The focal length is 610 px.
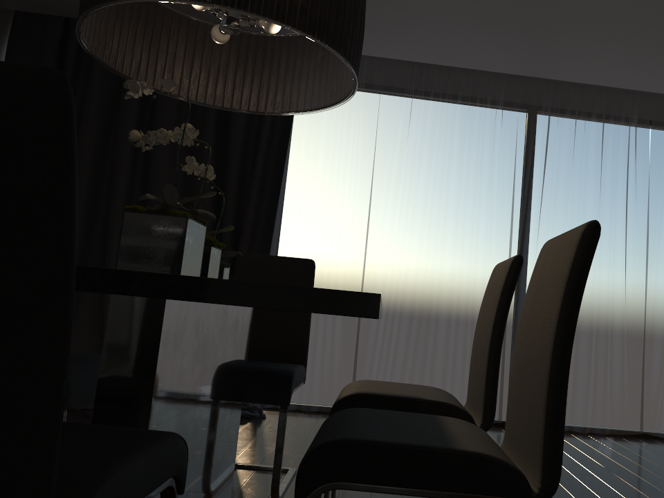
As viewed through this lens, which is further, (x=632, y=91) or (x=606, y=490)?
(x=632, y=91)

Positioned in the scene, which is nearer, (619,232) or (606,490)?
(606,490)

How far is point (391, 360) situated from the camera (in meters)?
4.44

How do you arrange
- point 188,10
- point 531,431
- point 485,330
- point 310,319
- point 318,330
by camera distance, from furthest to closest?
point 318,330
point 310,319
point 485,330
point 188,10
point 531,431

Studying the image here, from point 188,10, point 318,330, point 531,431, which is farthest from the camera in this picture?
point 318,330

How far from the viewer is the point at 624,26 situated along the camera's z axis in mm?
3330

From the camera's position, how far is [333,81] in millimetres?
1856

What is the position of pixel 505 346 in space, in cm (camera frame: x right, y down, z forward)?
(130, 73, 446)

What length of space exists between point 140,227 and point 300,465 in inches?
25.8

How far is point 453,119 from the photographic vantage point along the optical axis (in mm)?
4662

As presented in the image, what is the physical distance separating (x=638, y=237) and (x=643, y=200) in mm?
293

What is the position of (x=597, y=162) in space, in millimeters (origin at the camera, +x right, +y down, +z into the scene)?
(2064, -671, 4561)

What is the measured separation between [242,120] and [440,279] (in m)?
1.85

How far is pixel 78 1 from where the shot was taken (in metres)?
3.95

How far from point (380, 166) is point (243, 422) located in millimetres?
2054

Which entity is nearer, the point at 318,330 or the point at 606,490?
the point at 606,490

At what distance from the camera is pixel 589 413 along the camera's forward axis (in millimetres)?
4405

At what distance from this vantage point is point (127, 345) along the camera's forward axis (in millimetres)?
1341

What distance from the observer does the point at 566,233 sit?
135 centimetres

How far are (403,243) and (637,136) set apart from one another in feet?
6.86

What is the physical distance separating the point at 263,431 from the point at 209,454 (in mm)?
1866

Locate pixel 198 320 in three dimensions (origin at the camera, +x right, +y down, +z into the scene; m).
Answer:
(-0.34, 0.18, 1.59)

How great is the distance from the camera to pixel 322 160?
4.61 meters
